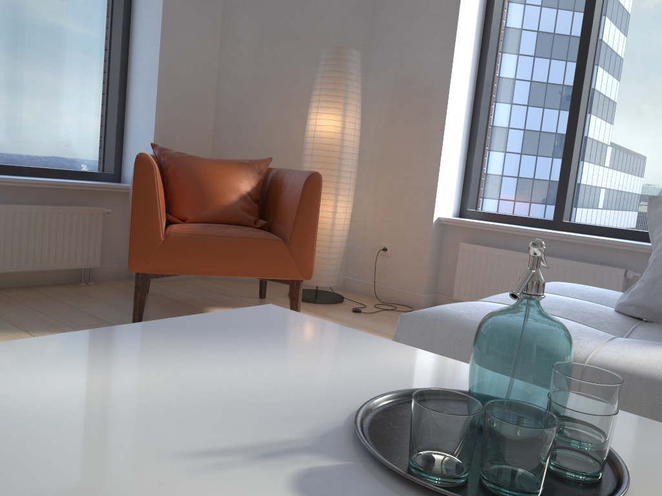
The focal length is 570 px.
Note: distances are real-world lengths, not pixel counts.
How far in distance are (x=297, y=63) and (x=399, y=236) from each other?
4.42ft

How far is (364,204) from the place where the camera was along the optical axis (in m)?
3.94

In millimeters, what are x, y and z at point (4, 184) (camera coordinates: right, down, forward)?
(-1691, -330, 2973)

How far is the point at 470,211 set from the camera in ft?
12.5

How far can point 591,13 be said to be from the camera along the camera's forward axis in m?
3.30

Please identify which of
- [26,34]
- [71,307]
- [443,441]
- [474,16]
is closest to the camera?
[443,441]

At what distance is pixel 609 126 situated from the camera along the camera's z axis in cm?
337

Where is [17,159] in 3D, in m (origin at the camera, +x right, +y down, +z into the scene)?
(-1.84, -0.52, 3.37)

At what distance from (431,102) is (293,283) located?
1.55m

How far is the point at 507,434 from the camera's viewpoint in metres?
0.59

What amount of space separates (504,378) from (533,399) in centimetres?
4

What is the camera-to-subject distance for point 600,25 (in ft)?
11.1

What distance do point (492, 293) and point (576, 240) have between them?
567 mm

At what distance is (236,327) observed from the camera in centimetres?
116

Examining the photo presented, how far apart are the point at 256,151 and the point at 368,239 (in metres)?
0.97

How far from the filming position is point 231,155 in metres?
3.89

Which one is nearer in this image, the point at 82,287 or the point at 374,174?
the point at 82,287

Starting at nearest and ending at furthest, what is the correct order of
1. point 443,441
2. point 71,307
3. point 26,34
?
point 443,441, point 71,307, point 26,34

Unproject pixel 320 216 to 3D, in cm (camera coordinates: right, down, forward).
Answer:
(-6, -19, 347)

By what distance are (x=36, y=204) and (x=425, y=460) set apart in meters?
3.14

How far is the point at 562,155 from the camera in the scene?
3.55m

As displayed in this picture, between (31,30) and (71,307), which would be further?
(31,30)
